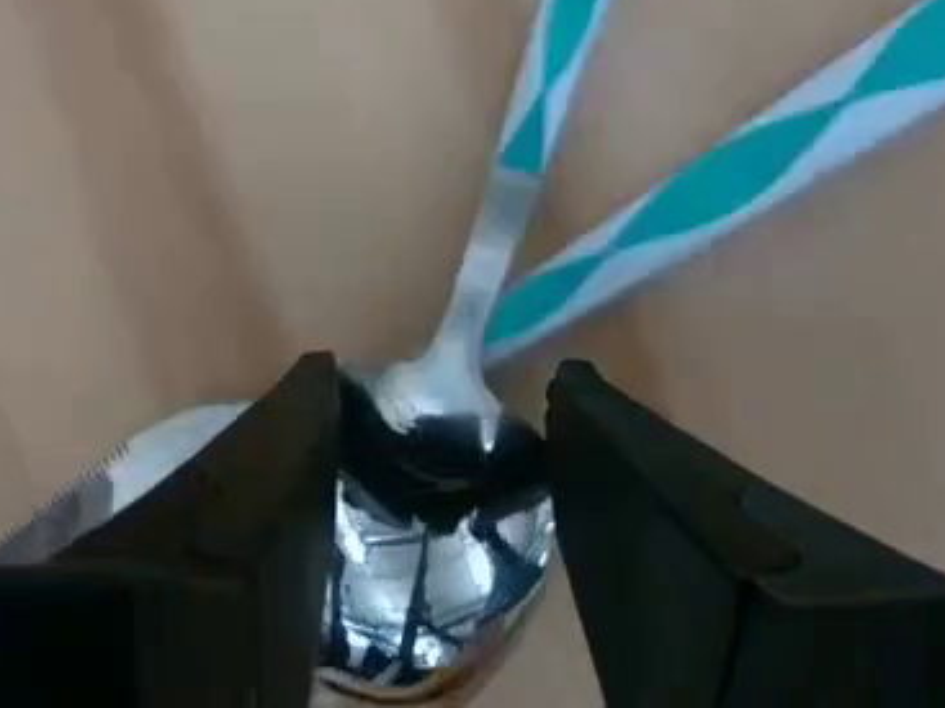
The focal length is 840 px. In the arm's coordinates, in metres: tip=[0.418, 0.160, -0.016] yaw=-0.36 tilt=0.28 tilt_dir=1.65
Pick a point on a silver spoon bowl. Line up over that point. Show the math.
Silver spoon bowl: at (423, 529)
Where the gripper would land: (446, 392)
Error right in the picture: about -0.003 m
Error up in the picture: about -0.013 m
Picture right, in the arm's axes = (cos(yaw), sin(yaw)) = (cos(-0.36), sin(-0.36)) = (0.936, -0.352)
Picture up, in the arm's axes = (-sin(yaw), cos(yaw)) = (0.352, 0.936)
Move = error right * picture right + error up * picture up = -0.003 * (0.936, -0.352) + (-0.013) * (0.352, 0.936) = (-0.007, -0.011) m
Target = tip + move = (0.418, 0.160) + (-0.007, -0.011) = (0.411, 0.149) m
Distance to move = sqrt((-0.007)^2 + (-0.011)^2) = 0.013 m
Lined up already (within 0.02 m)? 0.013 < 0.02, so yes
